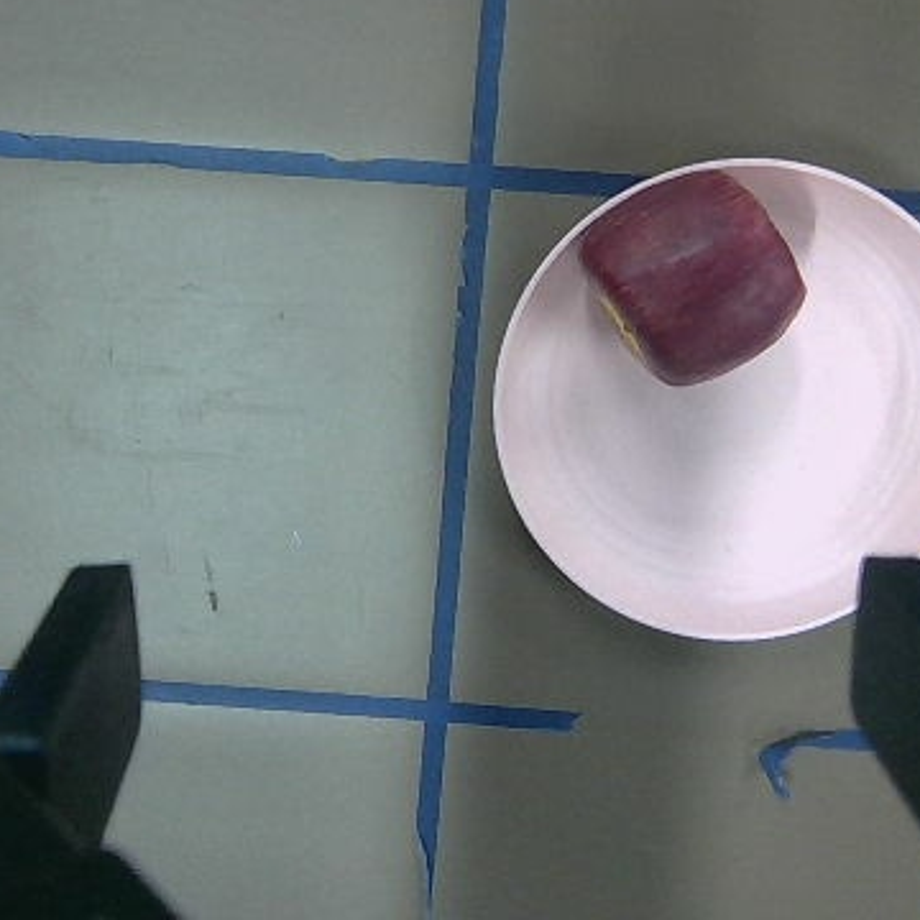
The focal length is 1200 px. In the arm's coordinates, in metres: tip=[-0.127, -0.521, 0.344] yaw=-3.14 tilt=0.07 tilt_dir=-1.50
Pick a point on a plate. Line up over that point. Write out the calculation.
Plate: at (719, 509)
Going straight down, the gripper lands at: (457, 284)
Error right in the picture ≈ 0.109 m
Error up in the picture ≈ -0.097 m
Picture right, in the arm's axes = (cos(yaw), sin(yaw)) = (cos(-3.14), sin(-3.14)) = (-1.000, -0.002)
Picture up, in the arm's axes = (-sin(yaw), cos(yaw)) = (0.002, -1.000)
Move = error right × picture right + error up × picture up = 0.109 × (-1.000, -0.002) + (-0.097) × (0.002, -1.000) = (-0.109, 0.097) m
Goal = tip + move = (-0.127, -0.521) + (-0.109, 0.097) = (-0.236, -0.424) m
Length of the move = √((-0.109)² + 0.097²) = 0.146 m
Lined up already (within 0.02 m)? 0.146 ≥ 0.02, so no
